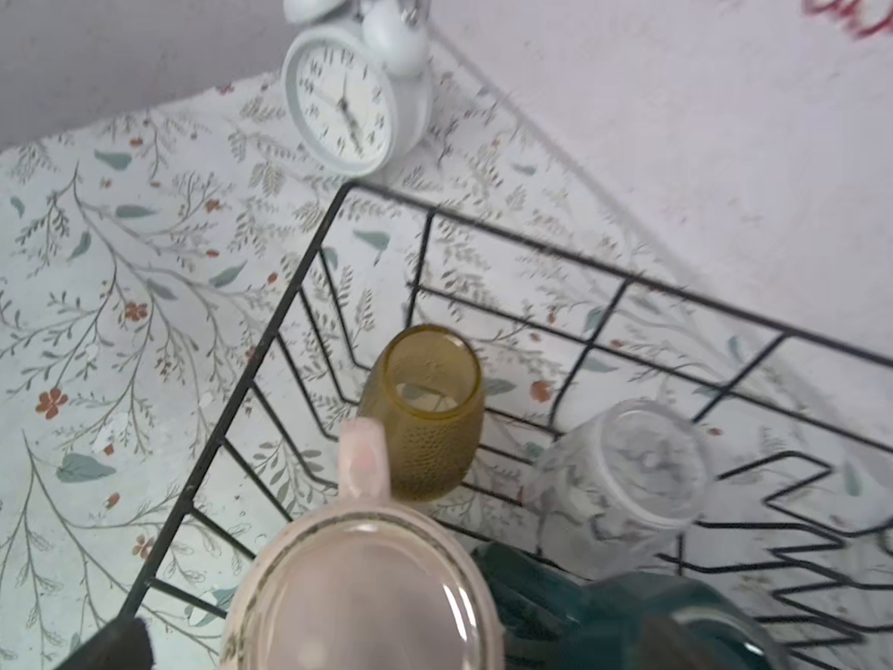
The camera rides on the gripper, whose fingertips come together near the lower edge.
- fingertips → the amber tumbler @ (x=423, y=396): 5.7 inches
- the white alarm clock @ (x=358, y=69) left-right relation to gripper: left
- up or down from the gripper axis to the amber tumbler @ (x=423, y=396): down
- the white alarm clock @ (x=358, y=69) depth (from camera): 14.6 inches
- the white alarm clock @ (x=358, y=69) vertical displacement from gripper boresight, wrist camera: 3.9 inches up
